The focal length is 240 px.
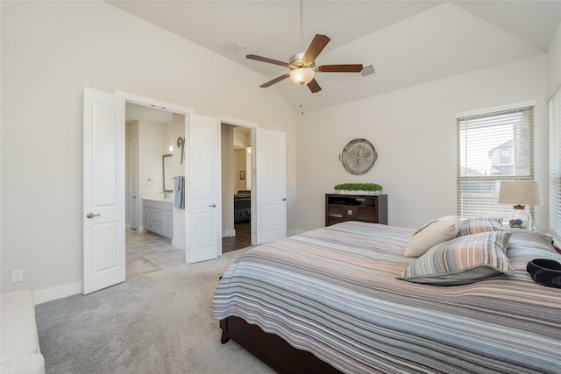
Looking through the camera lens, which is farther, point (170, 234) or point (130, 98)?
point (170, 234)

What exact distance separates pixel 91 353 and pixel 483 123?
17.0 feet

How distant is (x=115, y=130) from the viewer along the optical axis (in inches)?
118

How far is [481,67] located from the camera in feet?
11.2

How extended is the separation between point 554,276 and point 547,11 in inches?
120

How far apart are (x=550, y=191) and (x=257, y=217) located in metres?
4.23

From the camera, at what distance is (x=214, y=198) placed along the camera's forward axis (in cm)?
412

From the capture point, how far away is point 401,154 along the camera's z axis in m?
4.25

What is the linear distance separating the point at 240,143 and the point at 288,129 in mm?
3819

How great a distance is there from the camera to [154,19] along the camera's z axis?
331 centimetres

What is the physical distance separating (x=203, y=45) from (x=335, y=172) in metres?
3.43

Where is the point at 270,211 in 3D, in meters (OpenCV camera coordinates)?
(-0.21, 0.52, 5.01)

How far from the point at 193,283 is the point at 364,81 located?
4291 millimetres

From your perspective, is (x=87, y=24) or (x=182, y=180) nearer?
(x=87, y=24)

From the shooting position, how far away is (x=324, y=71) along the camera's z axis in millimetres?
2639

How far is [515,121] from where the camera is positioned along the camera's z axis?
3232 mm

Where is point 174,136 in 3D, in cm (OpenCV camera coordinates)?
(-220, -106, 496)

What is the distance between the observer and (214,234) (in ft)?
13.4

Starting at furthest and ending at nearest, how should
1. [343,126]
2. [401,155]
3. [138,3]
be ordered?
1. [343,126]
2. [401,155]
3. [138,3]

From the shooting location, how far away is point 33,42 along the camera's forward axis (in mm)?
2521

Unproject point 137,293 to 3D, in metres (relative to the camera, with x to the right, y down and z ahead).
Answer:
(-1.66, 1.24, 2.76)

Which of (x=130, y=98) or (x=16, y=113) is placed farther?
(x=130, y=98)

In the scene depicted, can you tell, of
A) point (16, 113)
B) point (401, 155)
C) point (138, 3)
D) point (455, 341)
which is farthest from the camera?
point (401, 155)
